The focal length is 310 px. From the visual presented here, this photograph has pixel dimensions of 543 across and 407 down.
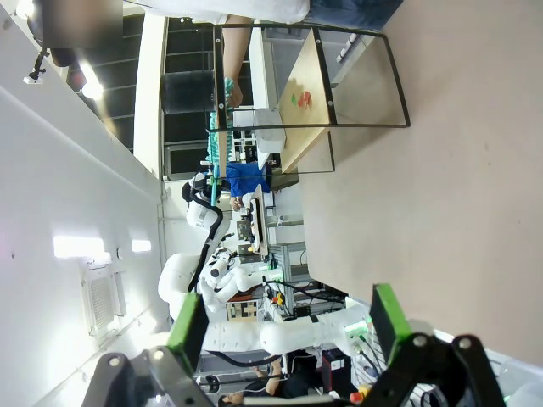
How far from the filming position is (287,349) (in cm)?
97.5

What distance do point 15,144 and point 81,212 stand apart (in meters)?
1.15

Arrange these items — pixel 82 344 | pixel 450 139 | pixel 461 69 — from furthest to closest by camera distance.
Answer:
pixel 82 344 > pixel 450 139 > pixel 461 69

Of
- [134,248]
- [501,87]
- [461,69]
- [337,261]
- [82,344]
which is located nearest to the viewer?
[501,87]

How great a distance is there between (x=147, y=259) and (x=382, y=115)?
482.6 cm

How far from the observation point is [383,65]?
0.55m

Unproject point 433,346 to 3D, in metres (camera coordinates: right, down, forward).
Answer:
(0.056, 0.047, 0.087)

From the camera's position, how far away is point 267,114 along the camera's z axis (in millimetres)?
785

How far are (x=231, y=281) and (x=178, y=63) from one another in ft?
16.53

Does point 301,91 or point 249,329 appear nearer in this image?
point 301,91

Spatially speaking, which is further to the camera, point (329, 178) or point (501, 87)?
point (329, 178)

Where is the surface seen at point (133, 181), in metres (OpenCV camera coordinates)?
(-2.078, -0.433, 4.244)

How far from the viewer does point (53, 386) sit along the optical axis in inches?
59.76

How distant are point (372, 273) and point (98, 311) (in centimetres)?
292.9

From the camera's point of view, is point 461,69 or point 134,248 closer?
point 461,69

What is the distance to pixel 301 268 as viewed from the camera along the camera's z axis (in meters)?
2.71

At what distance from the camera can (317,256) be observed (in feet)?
3.72

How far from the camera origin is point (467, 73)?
335 mm

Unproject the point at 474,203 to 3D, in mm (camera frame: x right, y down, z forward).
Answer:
(287, -8, 365)

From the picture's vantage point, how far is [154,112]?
17.742 ft

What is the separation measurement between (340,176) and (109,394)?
83.0cm

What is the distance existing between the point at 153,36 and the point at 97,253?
4.72 m

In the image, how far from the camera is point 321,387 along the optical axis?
2.31 metres
